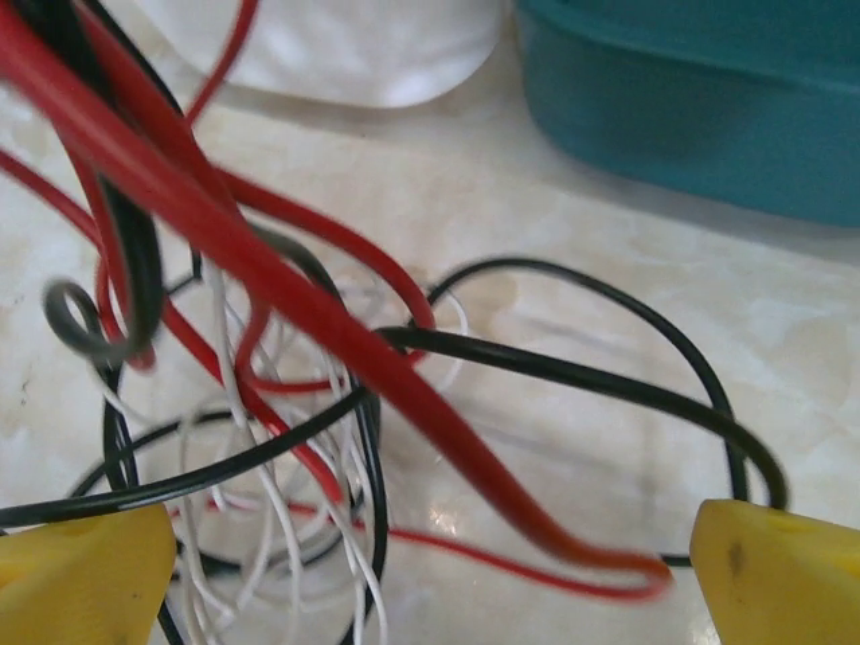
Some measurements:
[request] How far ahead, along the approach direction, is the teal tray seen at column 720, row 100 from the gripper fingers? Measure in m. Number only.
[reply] 0.06
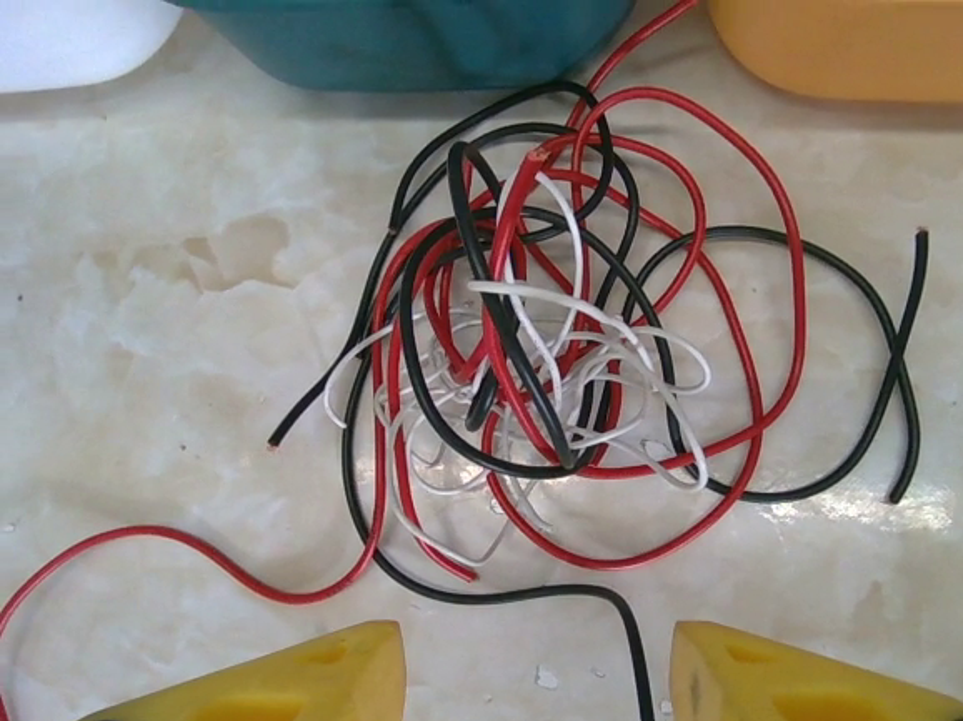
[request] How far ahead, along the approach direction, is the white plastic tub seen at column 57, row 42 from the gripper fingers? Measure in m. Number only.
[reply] 0.17
